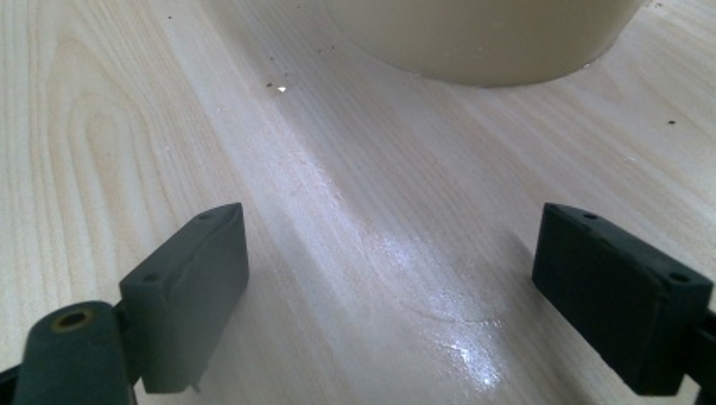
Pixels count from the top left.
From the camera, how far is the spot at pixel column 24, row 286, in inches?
4.0 in.
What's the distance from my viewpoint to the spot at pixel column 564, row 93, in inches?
5.3 in.
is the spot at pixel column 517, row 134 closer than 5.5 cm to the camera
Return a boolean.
False
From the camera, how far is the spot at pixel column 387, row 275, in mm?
103 mm.
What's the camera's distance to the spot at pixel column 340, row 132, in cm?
12.8 cm.
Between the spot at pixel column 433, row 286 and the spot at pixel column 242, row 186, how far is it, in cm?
6.6 cm.
